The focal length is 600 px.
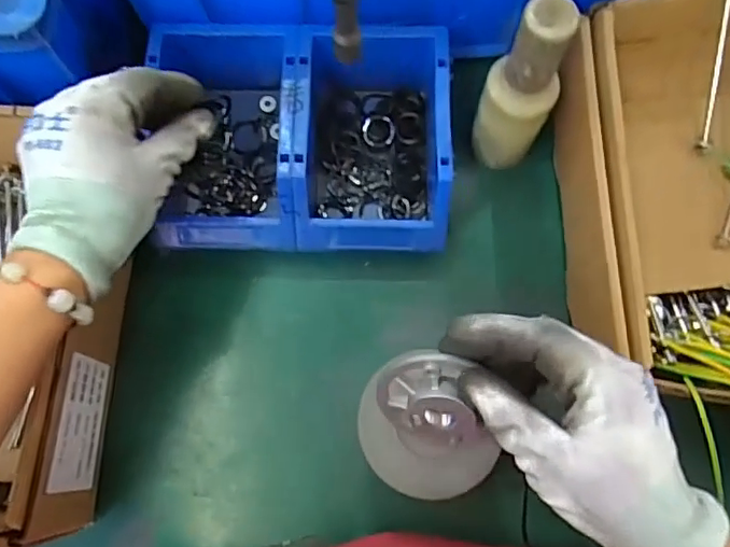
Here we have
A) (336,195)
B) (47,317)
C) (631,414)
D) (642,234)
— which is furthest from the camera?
(336,195)

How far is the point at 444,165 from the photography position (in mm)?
404

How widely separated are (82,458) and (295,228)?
20.1 cm

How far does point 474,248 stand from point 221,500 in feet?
0.86

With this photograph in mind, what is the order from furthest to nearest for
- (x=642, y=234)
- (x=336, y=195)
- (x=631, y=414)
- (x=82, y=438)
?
(x=336, y=195) → (x=642, y=234) → (x=82, y=438) → (x=631, y=414)

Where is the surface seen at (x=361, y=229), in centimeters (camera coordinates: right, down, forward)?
(-0.3, -3.1, 42.9)

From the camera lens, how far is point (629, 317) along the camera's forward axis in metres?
0.35

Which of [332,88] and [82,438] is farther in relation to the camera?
[332,88]

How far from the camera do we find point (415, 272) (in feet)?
1.51

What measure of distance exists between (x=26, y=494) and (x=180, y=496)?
119mm

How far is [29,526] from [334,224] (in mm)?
253

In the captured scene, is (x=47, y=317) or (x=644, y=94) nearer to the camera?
(x=47, y=317)

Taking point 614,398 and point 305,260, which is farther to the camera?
point 305,260

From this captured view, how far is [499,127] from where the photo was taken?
0.42 meters

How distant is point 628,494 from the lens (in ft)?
0.85

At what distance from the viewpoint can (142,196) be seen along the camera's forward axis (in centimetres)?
32.6

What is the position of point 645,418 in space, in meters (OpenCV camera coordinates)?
(0.122, 0.063, 0.262)

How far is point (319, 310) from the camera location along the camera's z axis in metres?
0.46

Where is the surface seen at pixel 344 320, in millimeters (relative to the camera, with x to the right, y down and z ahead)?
(-16, 35, 457)

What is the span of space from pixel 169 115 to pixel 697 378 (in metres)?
0.34

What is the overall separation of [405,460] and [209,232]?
20.8 centimetres

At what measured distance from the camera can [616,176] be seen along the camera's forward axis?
1.225 ft

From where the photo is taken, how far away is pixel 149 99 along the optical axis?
1.071 feet
